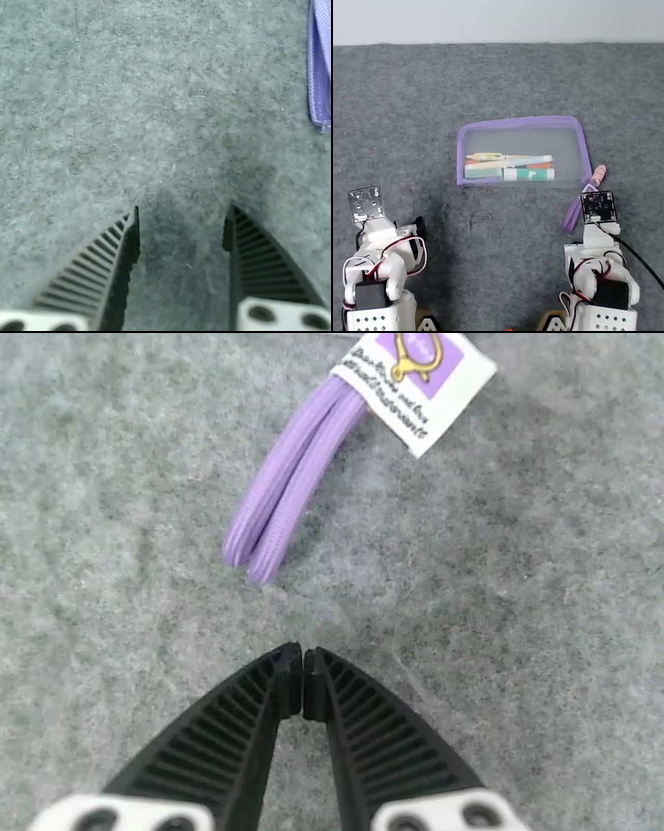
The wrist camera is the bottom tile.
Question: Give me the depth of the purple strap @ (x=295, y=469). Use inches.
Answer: About 5.5 inches.

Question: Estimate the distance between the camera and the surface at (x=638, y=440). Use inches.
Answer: Approximately 6.1 inches.

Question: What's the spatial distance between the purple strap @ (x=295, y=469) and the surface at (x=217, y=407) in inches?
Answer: Around 1.3 inches, point to point.

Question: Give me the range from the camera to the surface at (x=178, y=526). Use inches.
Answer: Looks like 5.5 inches.

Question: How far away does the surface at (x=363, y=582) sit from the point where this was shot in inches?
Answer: 5.6 inches, roughly.

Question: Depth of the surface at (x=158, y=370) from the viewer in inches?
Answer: Estimated at 5.7 inches.

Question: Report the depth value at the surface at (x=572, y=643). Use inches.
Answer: 5.7 inches.

